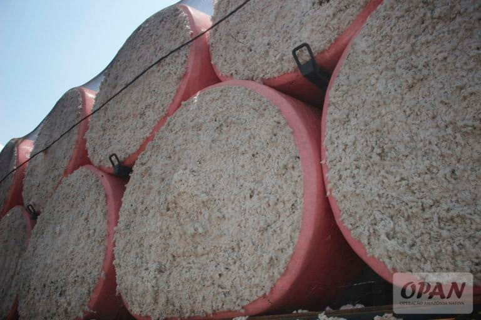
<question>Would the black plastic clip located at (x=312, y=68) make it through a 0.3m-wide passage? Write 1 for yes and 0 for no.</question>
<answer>1</answer>
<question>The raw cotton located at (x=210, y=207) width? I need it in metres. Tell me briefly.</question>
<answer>Maybe 2.14m.</answer>
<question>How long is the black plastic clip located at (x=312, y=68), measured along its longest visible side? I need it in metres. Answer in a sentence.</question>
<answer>It measures roughly 0.44m.</answer>
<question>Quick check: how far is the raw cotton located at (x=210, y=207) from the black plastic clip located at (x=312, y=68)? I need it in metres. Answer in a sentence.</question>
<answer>I get 1.48m.</answer>
